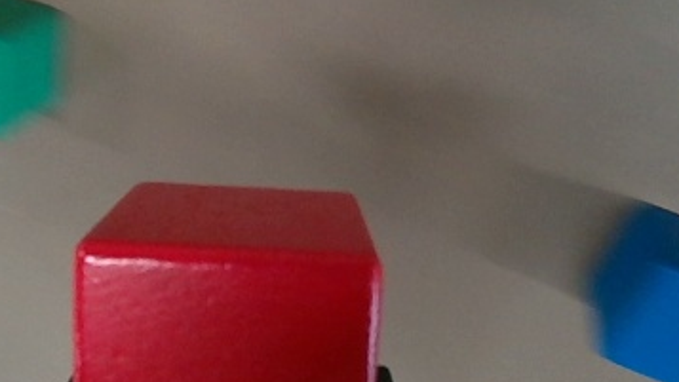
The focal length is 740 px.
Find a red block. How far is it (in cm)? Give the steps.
Pixel: (229, 299)
Opposite edges: (76, 349), (374, 364)
Apparent size = √((374 - 76)² + (364 - 349)²) = 298 px
True size ≈ 5.0 cm
Depth = focal length × true size / apparent size = 740 × 5.0 / 298 = 12.4 cm
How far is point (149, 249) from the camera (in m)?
0.122
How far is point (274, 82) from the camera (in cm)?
33.3
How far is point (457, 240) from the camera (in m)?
0.340
